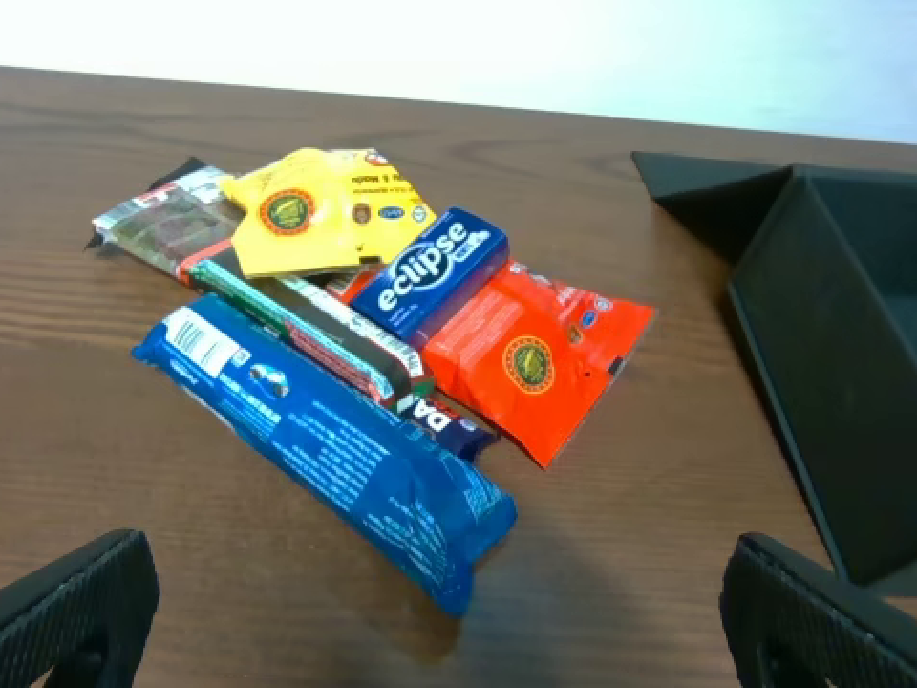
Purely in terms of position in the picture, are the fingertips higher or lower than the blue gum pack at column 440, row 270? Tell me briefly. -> In the picture, the fingertips appear lower than the blue gum pack at column 440, row 270.
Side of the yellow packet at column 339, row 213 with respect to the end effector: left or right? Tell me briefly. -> My answer: left.
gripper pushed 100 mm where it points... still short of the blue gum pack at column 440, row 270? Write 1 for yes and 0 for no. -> 1
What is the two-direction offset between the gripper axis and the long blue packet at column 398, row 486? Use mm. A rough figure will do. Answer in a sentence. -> Move 13 mm to the left and 74 mm down.
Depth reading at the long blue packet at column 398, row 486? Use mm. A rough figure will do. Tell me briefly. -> Close to 227 mm.
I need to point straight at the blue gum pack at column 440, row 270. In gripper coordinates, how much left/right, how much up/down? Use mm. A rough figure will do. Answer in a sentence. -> In the gripper frame, pointing the fingers straight at the blue gum pack at column 440, row 270 calls for a shift of 3 mm to the right and 27 mm down.
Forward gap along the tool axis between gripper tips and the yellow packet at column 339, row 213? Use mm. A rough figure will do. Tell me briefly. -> 238 mm along the approach axis.
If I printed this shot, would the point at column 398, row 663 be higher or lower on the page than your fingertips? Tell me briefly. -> In the shot, the point at column 398, row 663 appears lower than the fingertips.
